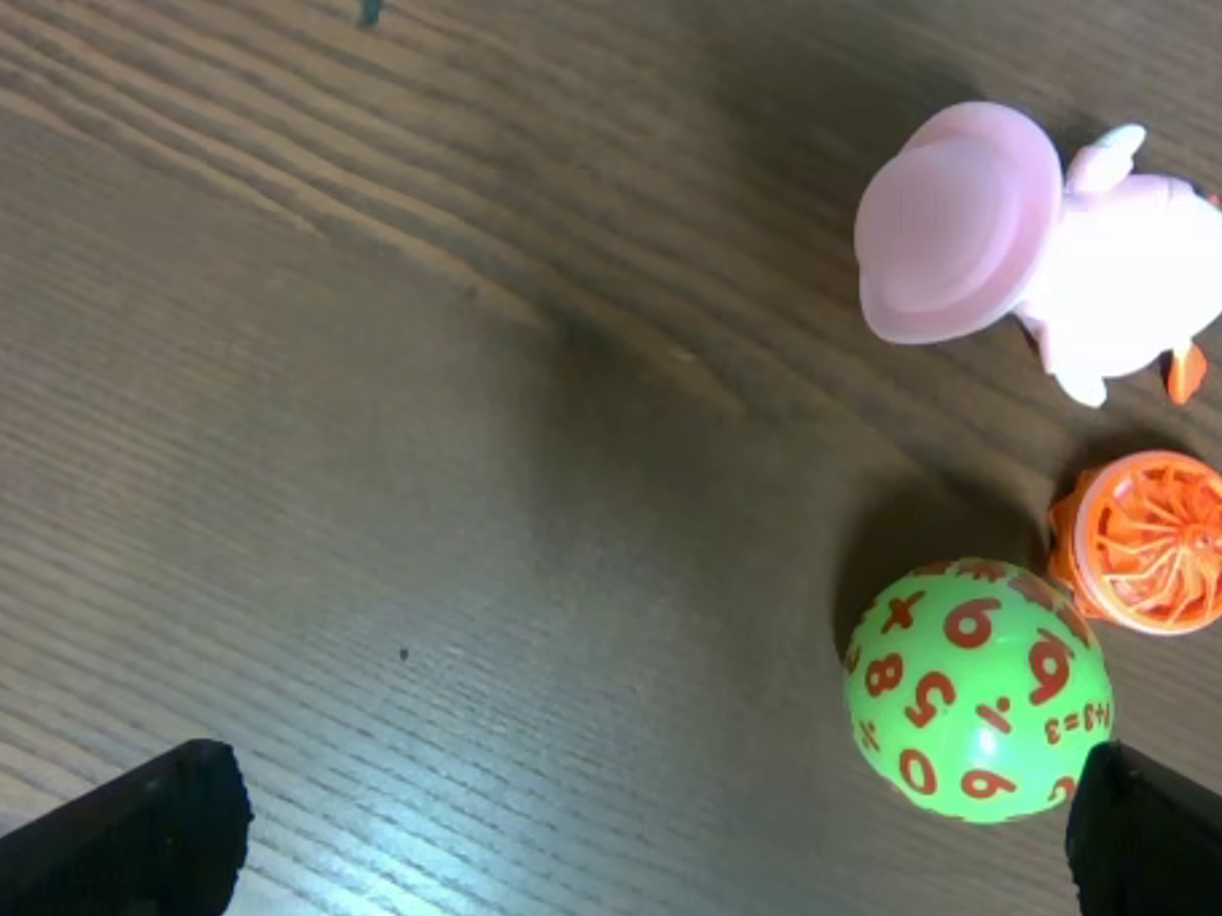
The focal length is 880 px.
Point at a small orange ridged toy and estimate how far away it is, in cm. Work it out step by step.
Location: (1153, 522)
Edge pixels: (1152, 452), (1152, 632)
Size in pixels = 632 − 452 = 180 px
True size ≈ 5.1 cm
Distance = focal length × true size / size in pixels = 880 × 5.1 / 180 = 24.9 cm
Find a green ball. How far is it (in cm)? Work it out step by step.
Location: (978, 694)
Edge pixels: (948, 561), (1007, 818)
Size in pixels = √((1007 − 948)² + (818 − 561)²) = 264 px
True size ≈ 6.2 cm
Distance = focal length × true size / size in pixels = 880 × 6.2 / 264 = 20.7 cm
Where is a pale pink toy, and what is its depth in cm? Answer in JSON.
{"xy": [1099, 253], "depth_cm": 23.6}
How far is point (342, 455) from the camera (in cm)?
25.4
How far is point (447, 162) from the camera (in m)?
0.26
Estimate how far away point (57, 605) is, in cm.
24.4
